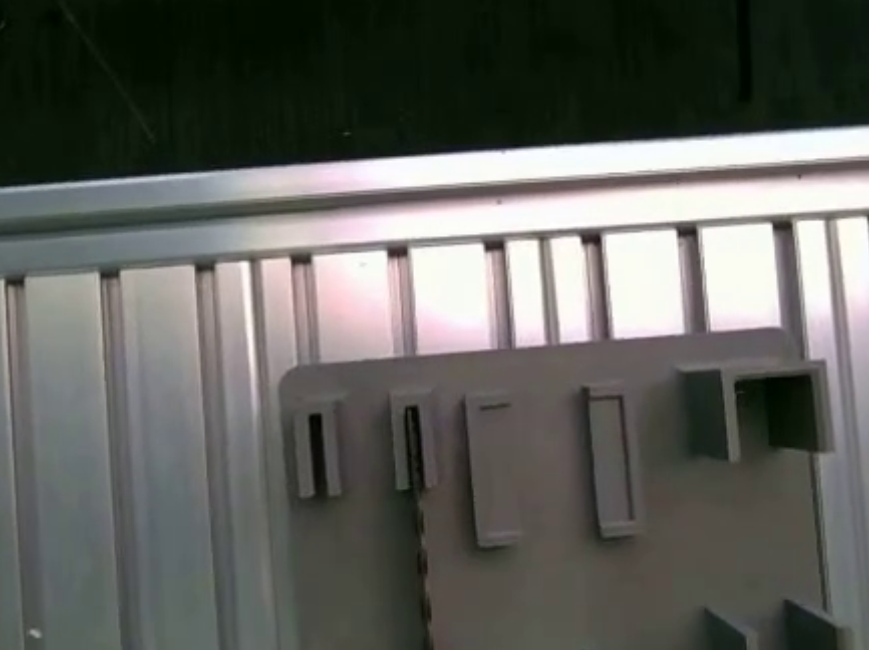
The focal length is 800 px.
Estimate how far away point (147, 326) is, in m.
0.324
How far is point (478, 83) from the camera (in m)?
1.119
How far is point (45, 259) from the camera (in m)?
0.324
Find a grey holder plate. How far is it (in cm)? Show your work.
Location: (583, 524)
Opposite edges: (298, 607), (820, 564)
Apparent size = sqrt((820 - 298)**2 + (607 - 564)**2) = 524 px
True size ~ 20.8 cm
Depth = focal length * true size / apparent size = 800 * 20.8 / 524 = 31.8 cm
